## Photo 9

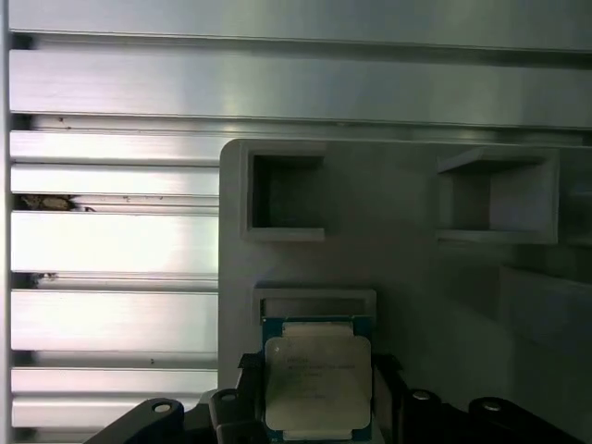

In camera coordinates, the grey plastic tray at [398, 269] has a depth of 0.182 m.
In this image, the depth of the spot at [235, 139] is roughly 0.178 m.
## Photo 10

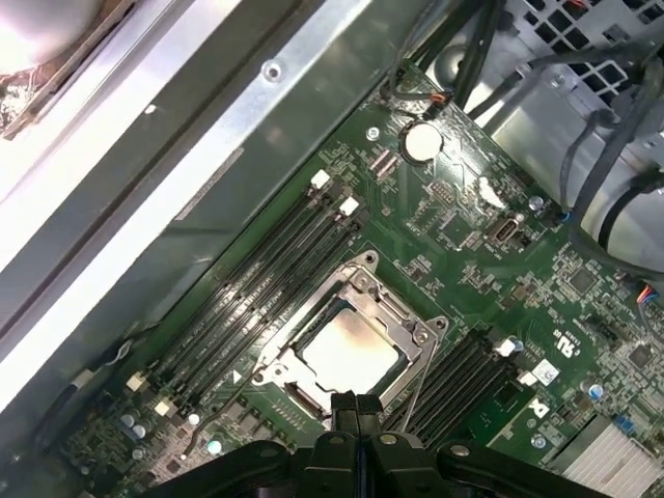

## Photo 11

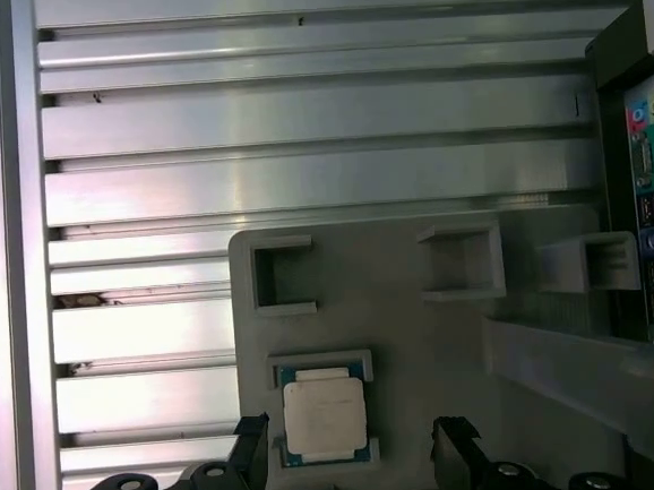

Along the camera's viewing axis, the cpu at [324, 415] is 0.234 m out.
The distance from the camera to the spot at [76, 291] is 0.257 m.
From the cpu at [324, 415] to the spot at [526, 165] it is 0.187 m.
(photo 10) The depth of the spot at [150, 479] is 0.244 m.
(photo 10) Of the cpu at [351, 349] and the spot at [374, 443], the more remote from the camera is the cpu at [351, 349].
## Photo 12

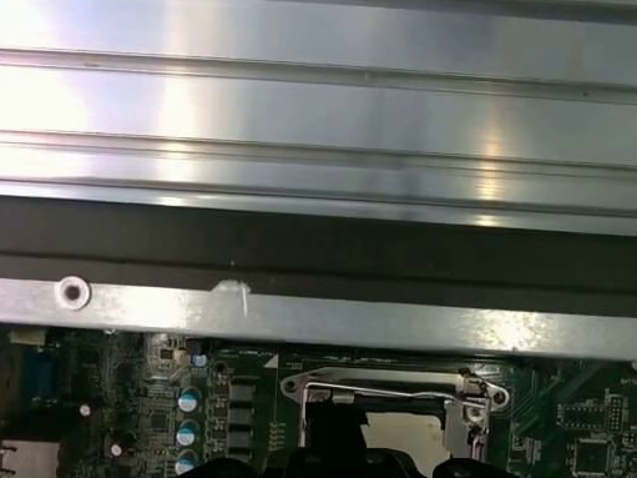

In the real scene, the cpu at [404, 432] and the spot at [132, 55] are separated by 0.220 m, point to point.
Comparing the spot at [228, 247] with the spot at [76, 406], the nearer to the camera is the spot at [228, 247].
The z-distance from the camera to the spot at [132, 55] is 0.240 m.
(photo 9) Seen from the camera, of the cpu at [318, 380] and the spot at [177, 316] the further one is the spot at [177, 316].
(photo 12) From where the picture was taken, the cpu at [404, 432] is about 0.219 m away.
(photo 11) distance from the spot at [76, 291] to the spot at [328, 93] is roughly 0.188 m
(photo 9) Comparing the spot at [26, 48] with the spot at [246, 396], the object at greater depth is the spot at [26, 48].
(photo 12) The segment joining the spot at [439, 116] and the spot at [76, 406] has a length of 0.222 m.
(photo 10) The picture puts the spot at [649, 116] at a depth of 0.160 m.
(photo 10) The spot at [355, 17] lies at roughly 0.084 m from the camera.
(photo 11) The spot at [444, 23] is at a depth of 0.274 m.
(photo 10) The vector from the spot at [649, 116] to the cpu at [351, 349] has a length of 0.173 m.
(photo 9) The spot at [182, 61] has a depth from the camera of 0.182 m.
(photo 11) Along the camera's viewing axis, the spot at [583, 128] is 0.273 m out.
